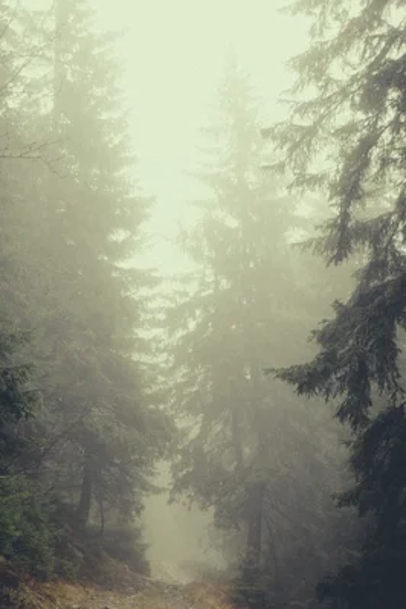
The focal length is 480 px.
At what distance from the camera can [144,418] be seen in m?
18.6

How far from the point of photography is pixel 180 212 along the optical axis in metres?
21.5

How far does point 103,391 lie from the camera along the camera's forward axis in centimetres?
1713

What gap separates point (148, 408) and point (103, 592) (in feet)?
23.3

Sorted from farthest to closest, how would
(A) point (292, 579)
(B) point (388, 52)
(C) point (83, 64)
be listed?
(C) point (83, 64)
(A) point (292, 579)
(B) point (388, 52)

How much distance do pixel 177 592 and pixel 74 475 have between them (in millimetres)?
5539

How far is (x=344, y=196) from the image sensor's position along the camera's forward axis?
30.2 feet

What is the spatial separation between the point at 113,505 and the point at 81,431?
19.1 feet

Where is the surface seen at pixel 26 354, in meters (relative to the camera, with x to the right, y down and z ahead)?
(-4.77, 1.35, 12.82)

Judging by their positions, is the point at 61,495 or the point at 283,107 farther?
the point at 61,495

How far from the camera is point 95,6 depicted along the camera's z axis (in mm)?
19391

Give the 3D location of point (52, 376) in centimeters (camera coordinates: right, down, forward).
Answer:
(-517, 245, 1634)

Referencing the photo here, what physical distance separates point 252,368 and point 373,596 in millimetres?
13451

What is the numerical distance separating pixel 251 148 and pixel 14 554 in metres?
17.5

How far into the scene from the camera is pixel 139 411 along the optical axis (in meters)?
18.3

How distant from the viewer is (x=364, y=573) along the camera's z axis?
6.43m

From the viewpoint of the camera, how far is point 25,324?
1341 cm

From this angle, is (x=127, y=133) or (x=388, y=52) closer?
(x=388, y=52)

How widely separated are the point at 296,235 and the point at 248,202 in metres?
3.58

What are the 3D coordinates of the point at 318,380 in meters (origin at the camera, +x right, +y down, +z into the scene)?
(1.72, 1.15, 7.41)

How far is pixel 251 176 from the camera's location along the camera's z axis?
2144cm

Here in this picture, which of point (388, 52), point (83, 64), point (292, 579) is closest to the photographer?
point (388, 52)
